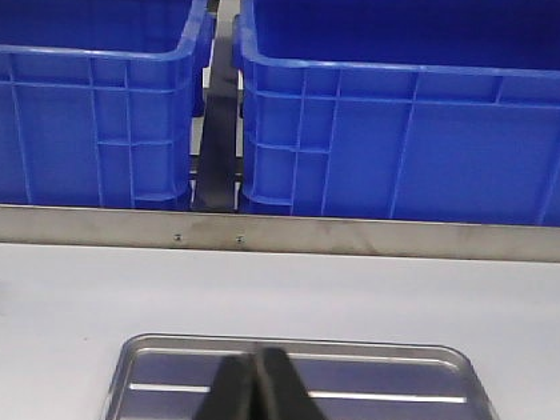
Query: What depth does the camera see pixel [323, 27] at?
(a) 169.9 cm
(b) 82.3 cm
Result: b
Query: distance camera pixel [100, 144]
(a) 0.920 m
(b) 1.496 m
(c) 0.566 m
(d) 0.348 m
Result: c
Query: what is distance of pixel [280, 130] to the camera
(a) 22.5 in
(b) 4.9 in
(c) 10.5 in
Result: a
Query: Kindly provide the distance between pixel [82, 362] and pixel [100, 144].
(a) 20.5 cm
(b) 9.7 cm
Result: a
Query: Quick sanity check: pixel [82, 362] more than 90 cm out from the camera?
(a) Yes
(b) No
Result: b
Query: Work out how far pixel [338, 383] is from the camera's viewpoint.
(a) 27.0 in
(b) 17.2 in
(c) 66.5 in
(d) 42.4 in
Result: b
